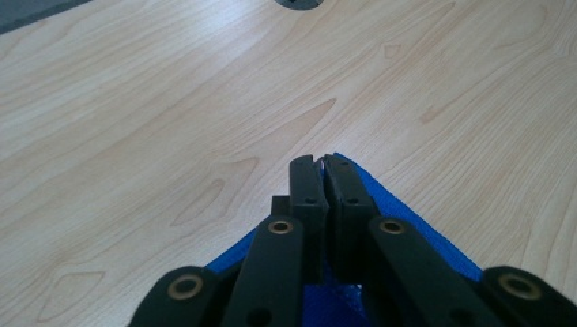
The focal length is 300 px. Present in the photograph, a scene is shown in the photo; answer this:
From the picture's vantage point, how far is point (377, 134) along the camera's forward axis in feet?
0.66

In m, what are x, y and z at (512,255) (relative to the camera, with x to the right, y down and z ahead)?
(0.130, 0.054, 0.171)

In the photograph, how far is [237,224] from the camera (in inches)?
6.41

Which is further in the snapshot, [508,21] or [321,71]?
[508,21]

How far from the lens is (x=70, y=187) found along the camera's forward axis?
6.37 inches

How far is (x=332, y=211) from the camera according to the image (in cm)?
8.7

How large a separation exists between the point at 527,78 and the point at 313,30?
0.590 ft

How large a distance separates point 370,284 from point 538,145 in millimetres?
214

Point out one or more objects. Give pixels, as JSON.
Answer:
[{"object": "blue cloth", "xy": [414, 222]}]

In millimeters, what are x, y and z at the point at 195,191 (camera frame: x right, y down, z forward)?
(-54, 16, 169)

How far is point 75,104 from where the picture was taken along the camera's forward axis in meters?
0.18

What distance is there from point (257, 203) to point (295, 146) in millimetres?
45

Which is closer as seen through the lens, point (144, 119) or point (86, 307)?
point (86, 307)

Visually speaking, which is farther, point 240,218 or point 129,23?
point 129,23

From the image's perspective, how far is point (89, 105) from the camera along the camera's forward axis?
0.611ft

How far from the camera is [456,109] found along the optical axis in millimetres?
217

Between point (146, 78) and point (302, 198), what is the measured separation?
168 millimetres

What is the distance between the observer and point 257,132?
0.19 m
